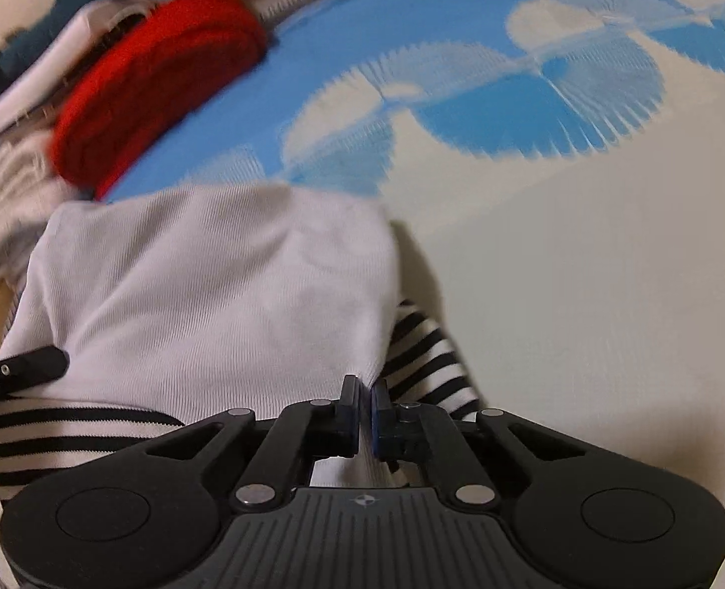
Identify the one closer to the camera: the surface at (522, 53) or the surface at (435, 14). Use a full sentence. Comparing the surface at (522, 53) and the surface at (435, 14), the smaller distance from the camera belongs to the surface at (522, 53).
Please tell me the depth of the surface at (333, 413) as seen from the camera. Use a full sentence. From the lens, the surface at (333, 413) is about 95 millimeters away.
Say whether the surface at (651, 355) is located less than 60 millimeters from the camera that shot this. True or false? false
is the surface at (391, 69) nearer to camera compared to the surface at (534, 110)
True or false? false
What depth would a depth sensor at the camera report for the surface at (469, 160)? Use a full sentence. From the lens, the surface at (469, 160) is about 244 millimeters away.
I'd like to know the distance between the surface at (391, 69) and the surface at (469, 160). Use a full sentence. The Euclidean distance from the surface at (391, 69) to the surface at (469, 160) measures 184 millimeters.
